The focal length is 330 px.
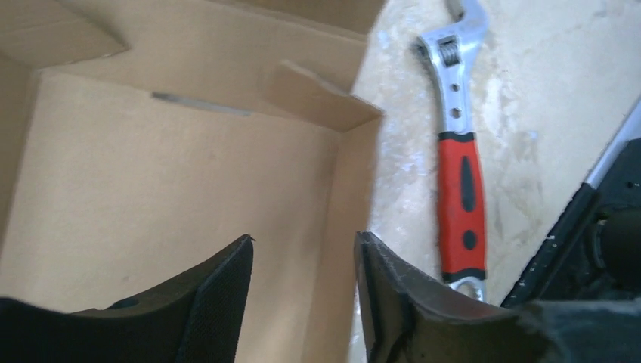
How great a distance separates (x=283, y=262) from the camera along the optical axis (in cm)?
21.5

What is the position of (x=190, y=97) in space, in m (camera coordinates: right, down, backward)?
(-0.089, -0.057, -0.213)

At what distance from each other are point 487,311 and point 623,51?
15.15 inches

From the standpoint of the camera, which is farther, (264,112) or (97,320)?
(264,112)

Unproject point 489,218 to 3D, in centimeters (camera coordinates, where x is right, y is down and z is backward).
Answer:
(12.9, 2.7, -25.4)

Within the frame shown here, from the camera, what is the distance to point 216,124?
0.711 ft

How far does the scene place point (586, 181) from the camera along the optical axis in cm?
27.8

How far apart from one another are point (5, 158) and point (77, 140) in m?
0.034

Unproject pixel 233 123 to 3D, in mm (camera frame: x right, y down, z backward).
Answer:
(-62, -41, -219)

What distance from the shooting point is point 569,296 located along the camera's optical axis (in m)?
0.251

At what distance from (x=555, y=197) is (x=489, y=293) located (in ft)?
0.336

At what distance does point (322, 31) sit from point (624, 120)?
0.307 meters

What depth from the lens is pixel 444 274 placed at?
9.21 inches

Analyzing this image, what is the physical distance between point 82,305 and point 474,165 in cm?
27.1

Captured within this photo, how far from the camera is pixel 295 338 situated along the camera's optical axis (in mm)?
211

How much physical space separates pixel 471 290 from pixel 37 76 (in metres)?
0.318

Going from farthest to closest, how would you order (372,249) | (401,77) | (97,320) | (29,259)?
1. (401,77)
2. (29,259)
3. (372,249)
4. (97,320)

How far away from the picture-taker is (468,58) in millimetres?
253

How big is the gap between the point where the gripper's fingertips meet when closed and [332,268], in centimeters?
5.9

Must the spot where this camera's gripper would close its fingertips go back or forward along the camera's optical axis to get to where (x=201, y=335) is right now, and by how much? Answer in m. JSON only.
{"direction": "back", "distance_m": 0.065}

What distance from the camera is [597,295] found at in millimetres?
249

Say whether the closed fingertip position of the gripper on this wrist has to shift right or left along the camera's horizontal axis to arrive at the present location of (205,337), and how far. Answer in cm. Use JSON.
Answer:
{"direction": "left", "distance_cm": 2.4}

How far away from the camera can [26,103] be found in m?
0.191

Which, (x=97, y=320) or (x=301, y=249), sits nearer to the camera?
(x=97, y=320)

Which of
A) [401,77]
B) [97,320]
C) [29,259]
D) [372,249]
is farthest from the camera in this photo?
[401,77]

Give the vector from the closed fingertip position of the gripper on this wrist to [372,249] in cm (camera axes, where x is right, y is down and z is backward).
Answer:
(2.6, 0.1, 2.5)

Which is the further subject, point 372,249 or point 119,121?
point 119,121
